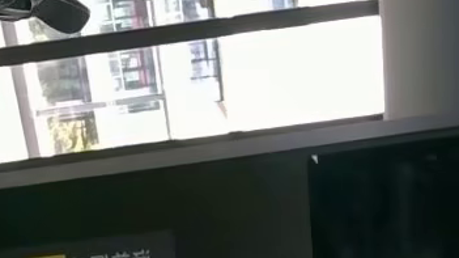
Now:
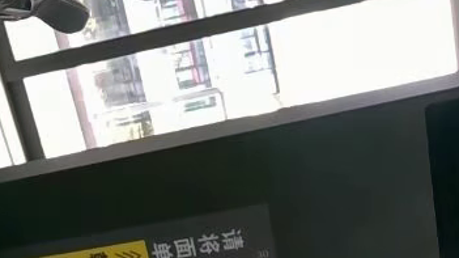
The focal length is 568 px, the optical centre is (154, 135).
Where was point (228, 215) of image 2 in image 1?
[138, 237]
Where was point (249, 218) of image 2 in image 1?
[156, 241]
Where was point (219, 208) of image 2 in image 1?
[132, 231]
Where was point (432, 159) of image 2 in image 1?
[312, 200]
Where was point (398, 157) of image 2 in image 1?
[284, 197]
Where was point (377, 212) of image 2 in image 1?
[265, 242]
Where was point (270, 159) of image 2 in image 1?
[178, 191]
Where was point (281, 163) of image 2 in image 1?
[187, 195]
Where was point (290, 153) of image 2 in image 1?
[196, 188]
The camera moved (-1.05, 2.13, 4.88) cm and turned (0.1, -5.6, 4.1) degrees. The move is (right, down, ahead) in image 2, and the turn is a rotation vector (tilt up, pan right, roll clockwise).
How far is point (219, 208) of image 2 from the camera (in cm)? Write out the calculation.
Match in image 1: (132, 231)
Lens distortion: small
With the camera's turn undone = (132, 231) rotated by (-0.1, 5.6, -4.1) degrees = (194, 232)
Shift in x = 194 - 219 = -25 px
Pixels from centre = 194 - 154 = 40 px
Depth = (focal length * move right - pixels from centre * move ahead) / shift = (568 * (-1.05) - 40 * 4.88) / (-25) = (-596.4 - 195.2) / (-25) = -791.6 / (-25) = 31.7 cm
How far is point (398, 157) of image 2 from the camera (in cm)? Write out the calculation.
Match in image 1: (284, 197)
Lens distortion: small
With the camera's turn undone = (284, 197) rotated by (-0.1, 5.6, -4.1) degrees = (348, 188)
Shift in x = 348 - 398 = -50 px
Pixels from centre = 348 - 154 = 194 px
Depth = (focal length * move right - pixels from centre * move ahead) / shift = (568 * (-1.05) - 194 * 4.88) / (-50) = (-596.4 - 946.72) / (-50) = -1543.12 / (-50) = 30.9 cm
